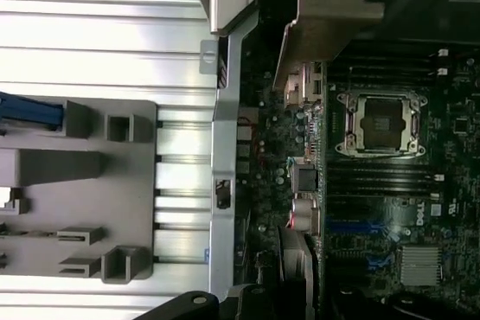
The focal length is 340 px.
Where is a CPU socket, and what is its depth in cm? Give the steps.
Location: (383, 119)
Opposite edges: (346, 123), (419, 126)
Apparent size = √((419 - 346)² + (126 - 123)²) = 73 px
Real size ≈ 8.3 cm
Distance = focal length × real size / apparent size = 340 × 8.3 / 73 = 38.7 cm
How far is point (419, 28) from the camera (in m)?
0.34
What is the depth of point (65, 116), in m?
0.35
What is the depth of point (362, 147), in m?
0.37
